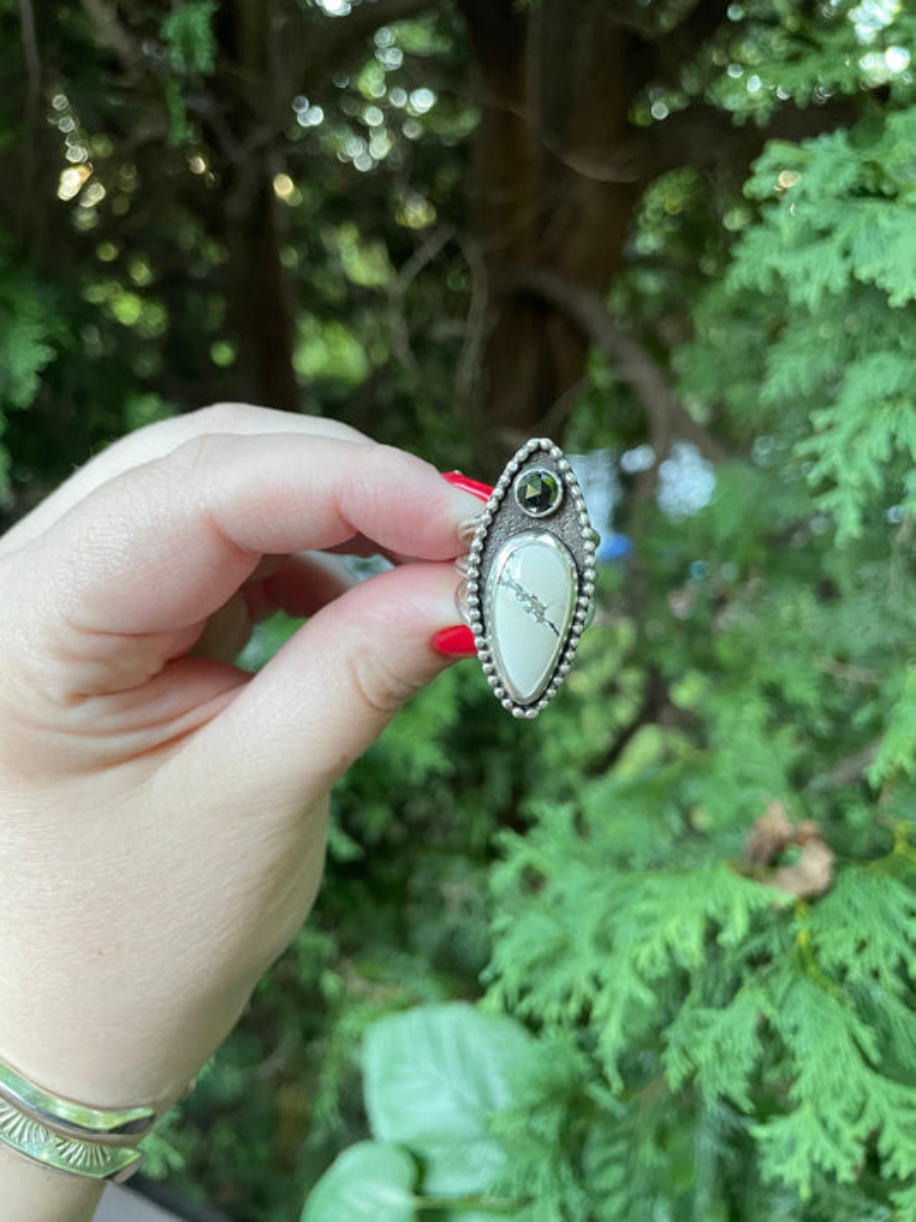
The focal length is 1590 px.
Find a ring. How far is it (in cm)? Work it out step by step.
Pixel: (530, 578)
Opposite edges: (519, 715), (543, 437)
Span in the image = sqrt((543 - 519)^2 + (715 - 437)^2) = 279 px
Actual span: about 3.9 cm
Distance = focal length * actual span / span in the image = 1590 * 3.9 / 279 = 22.2 cm
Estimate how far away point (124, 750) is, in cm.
24.2
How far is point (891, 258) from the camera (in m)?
0.26
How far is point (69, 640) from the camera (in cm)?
22.7
